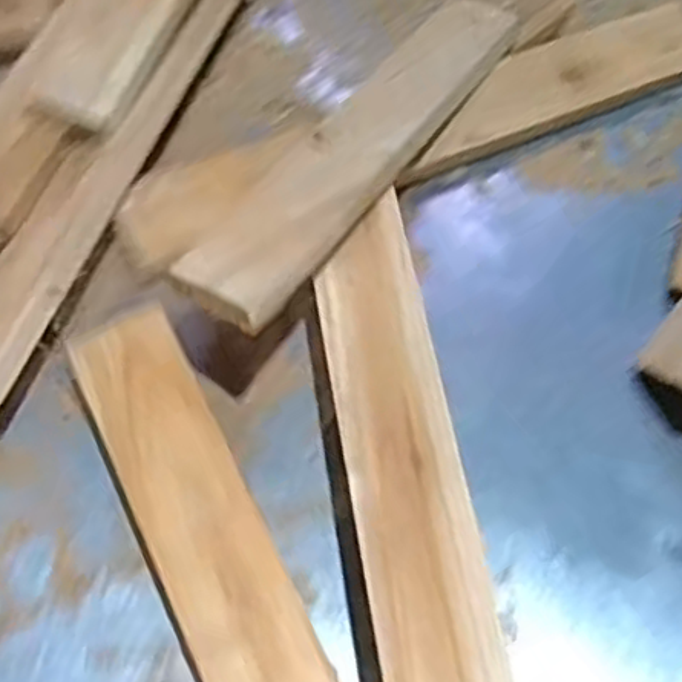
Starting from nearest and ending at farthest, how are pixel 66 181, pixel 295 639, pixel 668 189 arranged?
pixel 295 639 < pixel 66 181 < pixel 668 189

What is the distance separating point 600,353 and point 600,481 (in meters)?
0.096

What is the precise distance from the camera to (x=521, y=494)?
2.015 ft

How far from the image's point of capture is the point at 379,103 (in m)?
0.701

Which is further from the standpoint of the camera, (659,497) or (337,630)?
(659,497)

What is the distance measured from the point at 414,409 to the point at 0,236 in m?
0.318

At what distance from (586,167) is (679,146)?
0.274 feet

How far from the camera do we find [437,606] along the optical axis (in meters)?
0.502

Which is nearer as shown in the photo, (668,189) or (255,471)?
(255,471)

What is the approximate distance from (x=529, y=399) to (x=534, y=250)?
12.4 cm

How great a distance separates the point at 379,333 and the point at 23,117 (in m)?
0.313

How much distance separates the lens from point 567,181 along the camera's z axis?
758 mm

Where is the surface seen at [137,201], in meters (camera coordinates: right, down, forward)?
(-0.147, -0.100, 0.673)

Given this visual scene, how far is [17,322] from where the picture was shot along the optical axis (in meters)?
0.593

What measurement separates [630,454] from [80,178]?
0.422 metres

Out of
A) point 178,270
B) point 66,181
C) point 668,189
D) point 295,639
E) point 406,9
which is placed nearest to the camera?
point 295,639

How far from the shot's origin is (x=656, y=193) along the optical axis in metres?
0.746

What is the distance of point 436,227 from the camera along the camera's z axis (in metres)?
0.702

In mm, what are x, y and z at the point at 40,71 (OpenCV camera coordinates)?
(-223, -200, 695)

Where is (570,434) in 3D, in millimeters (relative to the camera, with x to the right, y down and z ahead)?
(155, 63, 630)

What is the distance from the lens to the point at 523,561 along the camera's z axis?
1.962 ft

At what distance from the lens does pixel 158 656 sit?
21.50 inches

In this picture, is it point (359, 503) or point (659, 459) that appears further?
point (659, 459)
